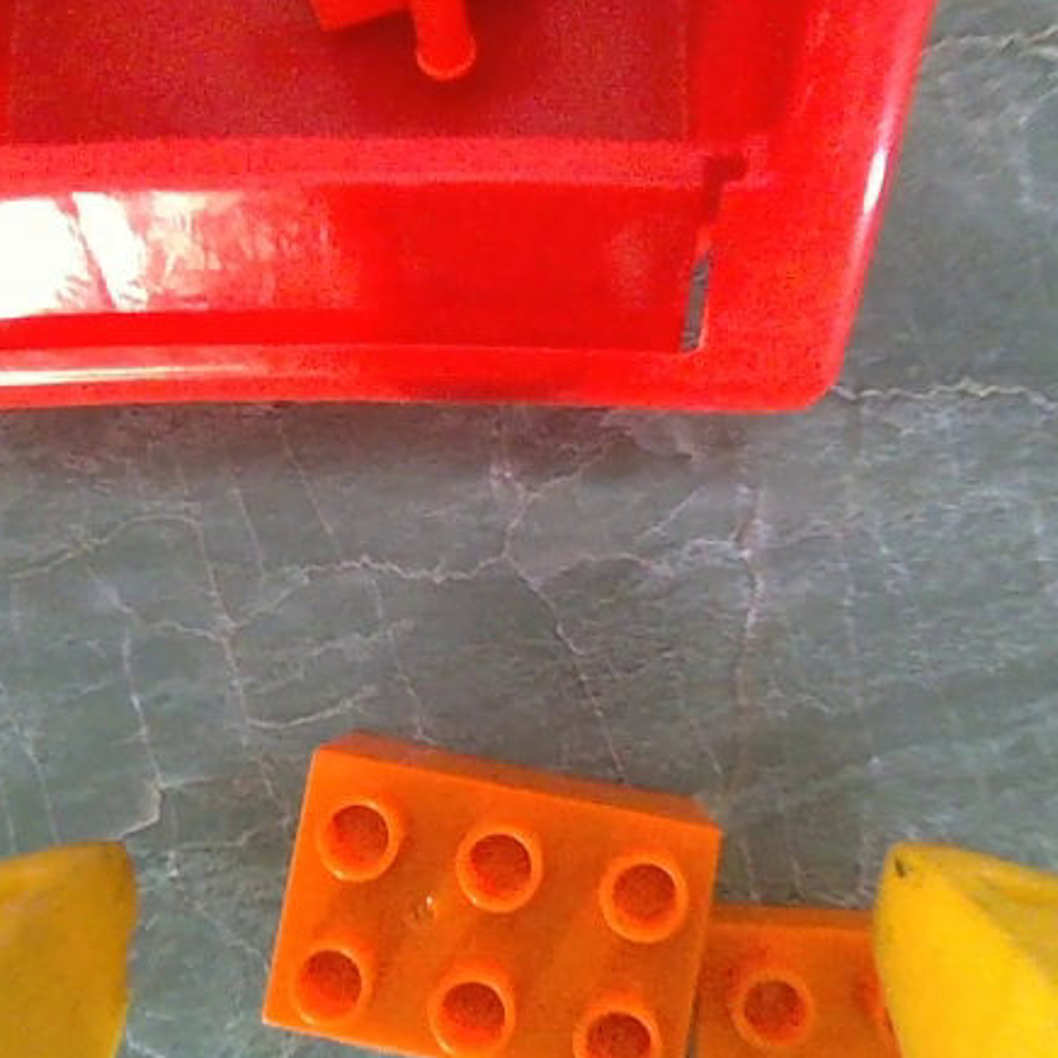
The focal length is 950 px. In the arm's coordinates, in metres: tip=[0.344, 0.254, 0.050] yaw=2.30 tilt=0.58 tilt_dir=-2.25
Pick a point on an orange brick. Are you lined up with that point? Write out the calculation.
Orange brick: pixel (496, 918)
Spot straight below the gripper: (518, 864)
Error right in the image ≈ -0.003 m
Error up in the image ≈ -0.006 m
Image right, in the arm's axes = (cos(yaw), sin(yaw)) = (cos(2.30), sin(2.30)) = (-0.666, 0.746)
Image up, in the arm's axes = (-sin(yaw), cos(yaw)) = (-0.746, -0.666)
Move = error right × image right + error up × image up = -0.003 × (-0.666, 0.746) + (-0.006) × (-0.746, -0.666) = (0.006, 0.002) m
New position = tip + move = (0.344, 0.254) + (0.006, 0.002) = (0.350, 0.256) m
Distance to move = √(0.006² + 0.002²) = 0.006 m
Lined up (within 0.02 m)? 0.006 < 0.02, so yes
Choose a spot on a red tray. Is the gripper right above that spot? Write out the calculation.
Red tray: pixel (328, 372)
Spot straight below the gripper: (518, 864)
Error right in the image ≈ -0.019 m
Error up in the image ≈ 0.053 m
Image right, in the arm's axes = (cos(yaw), sin(yaw)) = (cos(2.30), sin(2.30)) = (-0.666, 0.746)
Image up, in the arm's axes = (-sin(yaw), cos(yaw)) = (-0.746, -0.666)
Move = error right × image right + error up × image up = -0.019 × (-0.666, 0.746) + 0.053 × (-0.746, -0.666) = (-0.027, -0.049) m
New position = tip + move = (0.344, 0.254) + (-0.027, -0.049) = (0.317, 0.205) m
Distance to move = √((-0.027)² + (-0.049)²) = 0.056 m
Lined up (within 0.02 m)? 0.056 ≥ 0.02, so no
